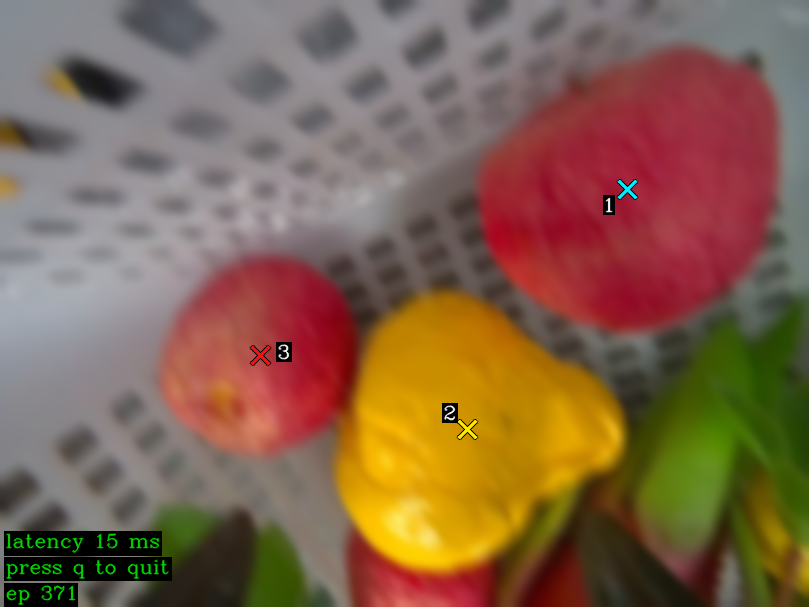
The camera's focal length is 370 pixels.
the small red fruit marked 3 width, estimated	2 in
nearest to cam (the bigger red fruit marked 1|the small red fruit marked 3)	the bigger red fruit
